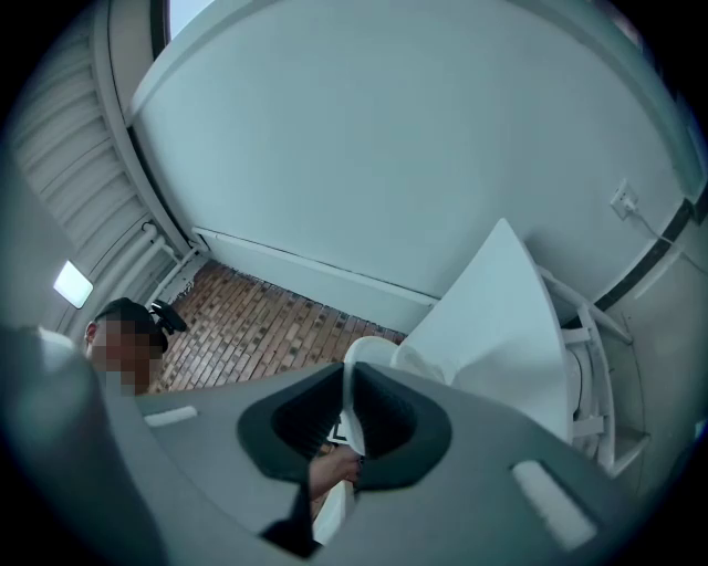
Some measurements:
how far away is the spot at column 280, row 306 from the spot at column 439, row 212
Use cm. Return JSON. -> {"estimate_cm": 104.3}
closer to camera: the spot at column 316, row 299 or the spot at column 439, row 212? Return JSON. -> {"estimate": "spot at column 439, row 212"}
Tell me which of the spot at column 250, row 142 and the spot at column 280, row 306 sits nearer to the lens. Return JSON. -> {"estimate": "spot at column 250, row 142"}
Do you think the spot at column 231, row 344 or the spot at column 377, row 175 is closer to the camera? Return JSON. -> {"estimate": "spot at column 377, row 175"}
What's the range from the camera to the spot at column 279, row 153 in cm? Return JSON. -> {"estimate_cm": 41.6}
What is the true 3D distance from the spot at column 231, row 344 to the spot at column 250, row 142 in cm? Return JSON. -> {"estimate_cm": 107.0}
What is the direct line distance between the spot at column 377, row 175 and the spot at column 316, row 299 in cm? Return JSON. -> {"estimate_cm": 82.8}
